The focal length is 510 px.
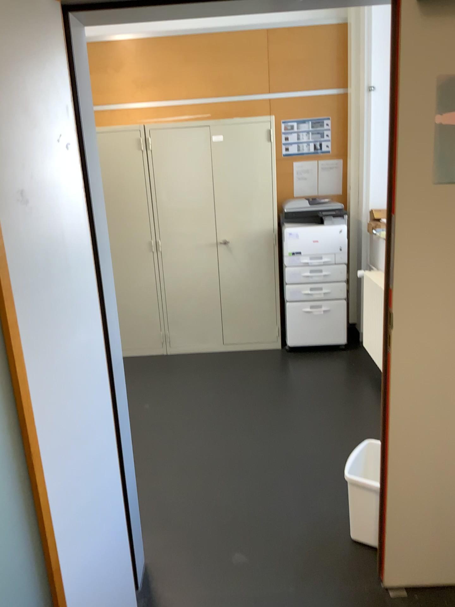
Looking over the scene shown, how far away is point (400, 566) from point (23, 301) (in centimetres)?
156

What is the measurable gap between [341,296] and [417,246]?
8.57 ft

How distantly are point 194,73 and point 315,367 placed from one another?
2646mm

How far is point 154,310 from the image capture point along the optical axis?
4293 mm

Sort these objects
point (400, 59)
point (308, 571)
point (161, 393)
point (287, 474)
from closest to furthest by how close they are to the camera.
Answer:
1. point (400, 59)
2. point (308, 571)
3. point (287, 474)
4. point (161, 393)

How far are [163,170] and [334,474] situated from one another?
2.60 m

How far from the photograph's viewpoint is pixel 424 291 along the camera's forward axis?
1537 millimetres

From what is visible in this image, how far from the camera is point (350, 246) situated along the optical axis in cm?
415

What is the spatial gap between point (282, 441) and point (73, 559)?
1606 millimetres

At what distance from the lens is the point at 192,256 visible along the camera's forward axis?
4180 mm

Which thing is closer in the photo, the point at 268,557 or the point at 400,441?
the point at 400,441

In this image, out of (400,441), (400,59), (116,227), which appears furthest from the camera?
(116,227)

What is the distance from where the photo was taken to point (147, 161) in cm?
400

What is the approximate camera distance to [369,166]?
4.13 metres

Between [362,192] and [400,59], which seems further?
[362,192]

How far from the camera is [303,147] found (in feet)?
14.5

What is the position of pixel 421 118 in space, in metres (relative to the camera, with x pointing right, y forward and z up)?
(0.56, 1.44, 0.51)

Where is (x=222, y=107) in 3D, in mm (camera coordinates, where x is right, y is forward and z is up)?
(-32, 4352, 1633)

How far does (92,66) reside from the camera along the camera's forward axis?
4.25 meters

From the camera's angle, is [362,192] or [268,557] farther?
[362,192]

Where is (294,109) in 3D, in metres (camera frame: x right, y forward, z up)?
(0.57, 4.32, 1.60)

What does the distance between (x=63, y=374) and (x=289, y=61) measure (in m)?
3.71

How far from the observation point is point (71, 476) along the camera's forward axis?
145 centimetres
